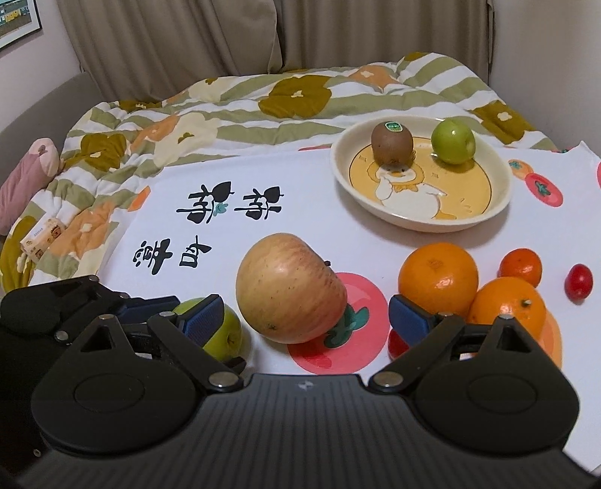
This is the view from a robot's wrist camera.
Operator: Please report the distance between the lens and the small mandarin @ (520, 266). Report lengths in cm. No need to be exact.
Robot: 17
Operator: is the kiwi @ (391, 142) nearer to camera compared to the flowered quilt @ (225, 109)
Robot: yes
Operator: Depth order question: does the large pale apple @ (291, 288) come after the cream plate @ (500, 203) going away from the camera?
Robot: no
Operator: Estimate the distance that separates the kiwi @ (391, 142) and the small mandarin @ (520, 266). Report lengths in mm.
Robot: 179
